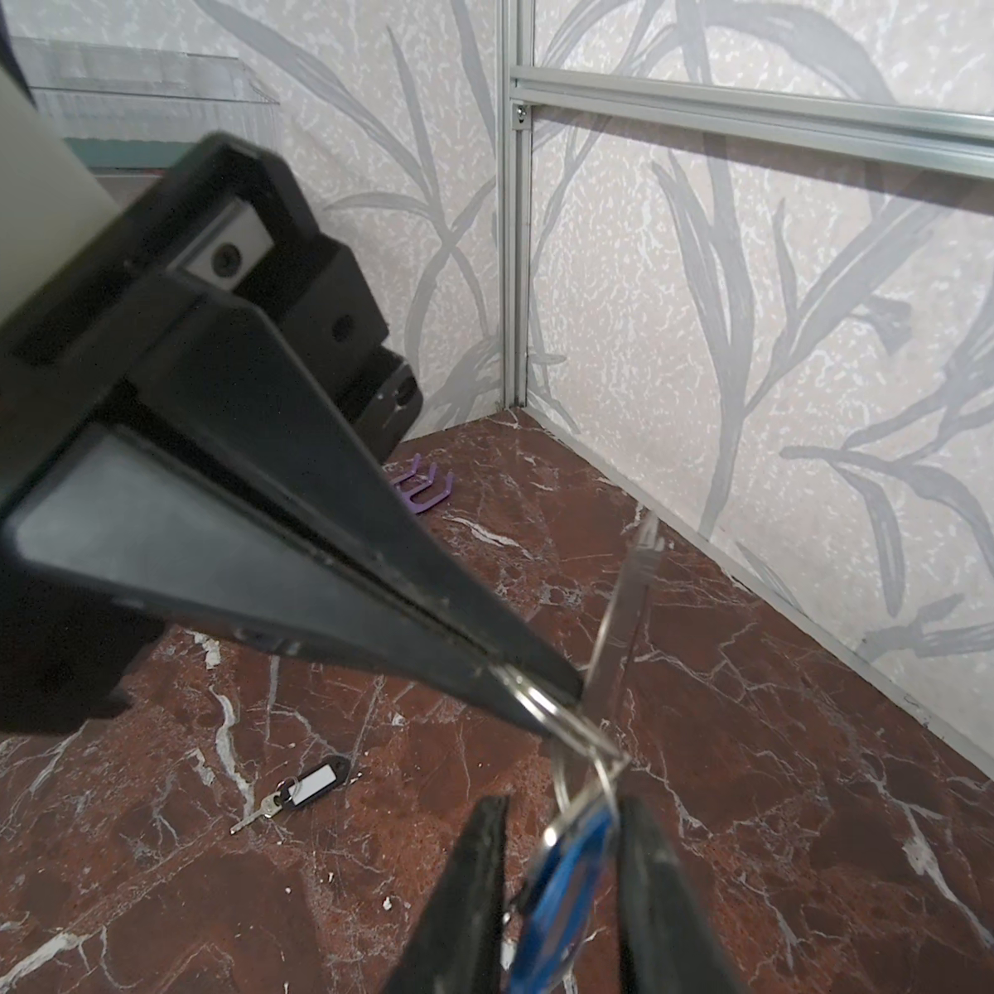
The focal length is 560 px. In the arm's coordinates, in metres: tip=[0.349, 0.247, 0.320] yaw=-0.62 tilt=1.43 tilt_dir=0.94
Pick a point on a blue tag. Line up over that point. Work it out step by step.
Blue tag: pixel (571, 879)
Where the gripper would land: (547, 821)
Gap right in the picture ≈ 0.003 m
Gap up in the picture ≈ -0.011 m
Picture right, in the arm's axes = (cos(yaw), sin(yaw)) = (cos(-0.62), sin(-0.62)) = (0.814, -0.581)
Picture up, in the arm's axes = (-sin(yaw), cos(yaw)) = (0.581, 0.814)
Move = gap right × picture right + gap up × picture up = 0.003 × (0.814, -0.581) + (-0.011) × (0.581, 0.814) = (-0.004, -0.011) m
New position = tip + move = (0.349, 0.247) + (-0.004, -0.011) = (0.345, 0.236) m
Length of the move = √((-0.004)² + (-0.011)²) = 0.012 m
Lined up to begin with (within 0.02 m)? 0.012 < 0.02, so yes
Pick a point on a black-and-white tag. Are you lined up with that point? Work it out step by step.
Black-and-white tag: pixel (311, 788)
Where the gripper would land: (547, 821)
Gap right in the picture ≈ -0.156 m
Gap up in the picture ≈ 0.175 m
Picture right, in the arm's axes = (cos(yaw), sin(yaw)) = (cos(-0.62), sin(-0.62)) = (0.814, -0.581)
Picture up, in the arm's axes = (-sin(yaw), cos(yaw)) = (0.581, 0.814)
Move = gap right × picture right + gap up × picture up = -0.156 × (0.814, -0.581) + 0.175 × (0.581, 0.814) = (-0.025, 0.233) m
New position = tip + move = (0.349, 0.247) + (-0.025, 0.233) = (0.324, 0.480) m
Length of the move = √((-0.025)² + 0.233²) = 0.234 m
Lined up (within 0.02 m)? 0.234 ≥ 0.02, so no
